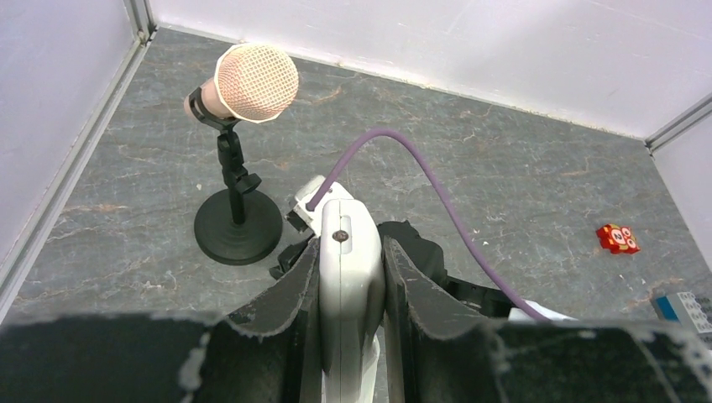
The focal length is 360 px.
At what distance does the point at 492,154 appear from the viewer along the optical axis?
712 mm

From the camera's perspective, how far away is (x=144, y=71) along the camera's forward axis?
23.47 inches

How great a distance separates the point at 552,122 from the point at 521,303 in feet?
2.125

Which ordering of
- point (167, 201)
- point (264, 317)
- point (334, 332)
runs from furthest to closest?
point (167, 201), point (334, 332), point (264, 317)

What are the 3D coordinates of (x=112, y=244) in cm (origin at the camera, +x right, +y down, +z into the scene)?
(-31.0, 5.4, 44.5)

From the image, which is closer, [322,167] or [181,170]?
[181,170]

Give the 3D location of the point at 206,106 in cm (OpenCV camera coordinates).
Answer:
(-12.6, -7.8, 29.4)

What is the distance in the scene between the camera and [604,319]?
1.901 feet

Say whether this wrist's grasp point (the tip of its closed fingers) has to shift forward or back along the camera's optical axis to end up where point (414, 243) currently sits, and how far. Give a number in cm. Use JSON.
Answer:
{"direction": "forward", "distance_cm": 14.6}

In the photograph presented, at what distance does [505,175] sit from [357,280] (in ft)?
2.139

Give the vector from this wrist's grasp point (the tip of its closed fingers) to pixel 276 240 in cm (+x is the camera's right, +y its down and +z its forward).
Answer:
(-11.3, 3.3, 34.3)

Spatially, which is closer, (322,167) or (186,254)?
(186,254)

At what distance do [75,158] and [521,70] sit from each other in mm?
810

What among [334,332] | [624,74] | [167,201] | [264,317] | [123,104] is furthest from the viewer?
[624,74]

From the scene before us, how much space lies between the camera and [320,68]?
27.99 inches

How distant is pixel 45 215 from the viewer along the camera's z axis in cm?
44.5

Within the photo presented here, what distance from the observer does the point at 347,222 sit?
119mm

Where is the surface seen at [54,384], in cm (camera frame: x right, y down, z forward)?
(-2.6, 1.6, 3.0)

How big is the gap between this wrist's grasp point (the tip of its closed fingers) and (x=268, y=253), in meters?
0.365

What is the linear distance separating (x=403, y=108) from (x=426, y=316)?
67.5cm

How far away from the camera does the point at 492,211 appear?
635 millimetres

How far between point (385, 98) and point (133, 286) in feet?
1.730

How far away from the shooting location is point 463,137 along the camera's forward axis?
0.715 meters

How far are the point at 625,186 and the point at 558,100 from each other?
0.779 ft

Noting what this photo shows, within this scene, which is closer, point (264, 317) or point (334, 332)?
point (264, 317)

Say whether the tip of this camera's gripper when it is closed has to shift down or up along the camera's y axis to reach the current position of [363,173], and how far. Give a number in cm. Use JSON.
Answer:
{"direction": "up", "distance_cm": 6.7}

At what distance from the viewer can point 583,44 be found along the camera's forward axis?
0.707 meters
